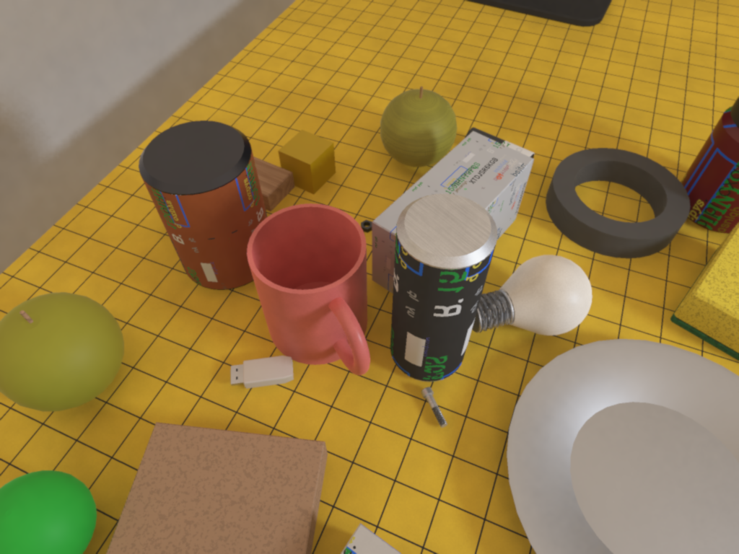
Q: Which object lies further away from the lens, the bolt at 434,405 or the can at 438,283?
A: bolt
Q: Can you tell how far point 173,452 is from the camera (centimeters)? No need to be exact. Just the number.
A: 31
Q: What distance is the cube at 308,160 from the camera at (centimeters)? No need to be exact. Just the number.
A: 45
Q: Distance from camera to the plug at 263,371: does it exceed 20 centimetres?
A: yes
